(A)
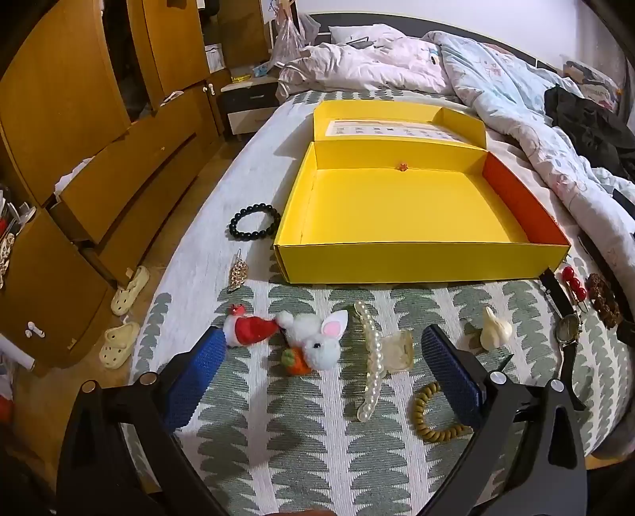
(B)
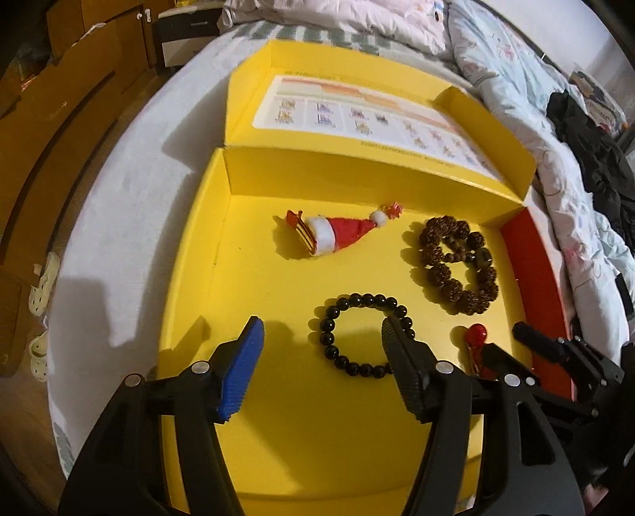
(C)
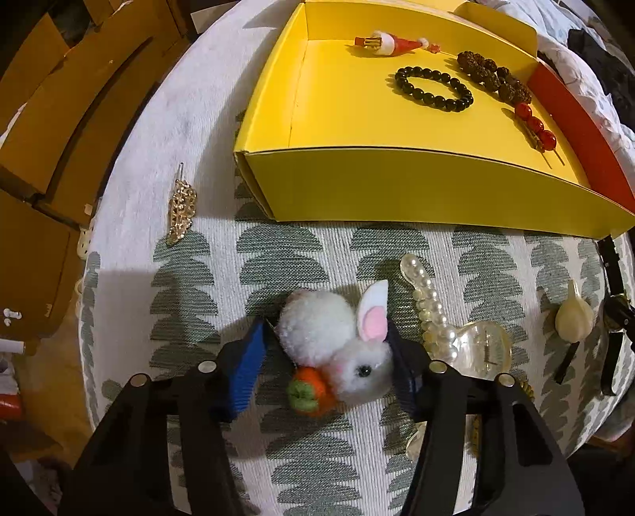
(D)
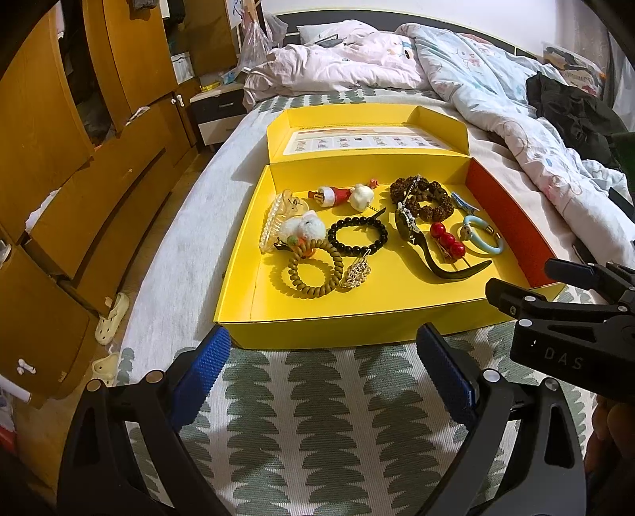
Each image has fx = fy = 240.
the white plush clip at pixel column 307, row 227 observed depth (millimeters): 253
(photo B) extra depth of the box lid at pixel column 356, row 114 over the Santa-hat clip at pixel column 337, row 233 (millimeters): 45
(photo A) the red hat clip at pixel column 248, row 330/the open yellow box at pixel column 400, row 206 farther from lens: open yellow box
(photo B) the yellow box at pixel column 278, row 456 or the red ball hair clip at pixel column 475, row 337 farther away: red ball hair clip
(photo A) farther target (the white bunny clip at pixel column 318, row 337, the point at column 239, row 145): point at column 239, row 145
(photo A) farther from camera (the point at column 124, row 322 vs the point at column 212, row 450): point at column 124, row 322
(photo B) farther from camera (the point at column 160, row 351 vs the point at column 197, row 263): point at column 197, row 263
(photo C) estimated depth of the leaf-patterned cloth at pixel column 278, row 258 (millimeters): 128
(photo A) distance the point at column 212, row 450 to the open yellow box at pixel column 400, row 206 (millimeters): 349
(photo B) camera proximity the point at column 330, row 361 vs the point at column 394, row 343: point at column 394, row 343
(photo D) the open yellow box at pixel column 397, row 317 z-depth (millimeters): 168
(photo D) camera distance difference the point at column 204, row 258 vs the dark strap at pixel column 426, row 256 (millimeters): 59
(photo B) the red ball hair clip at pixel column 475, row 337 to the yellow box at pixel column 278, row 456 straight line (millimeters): 172
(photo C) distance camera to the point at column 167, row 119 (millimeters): 166
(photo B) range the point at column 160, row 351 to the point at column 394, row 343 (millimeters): 111
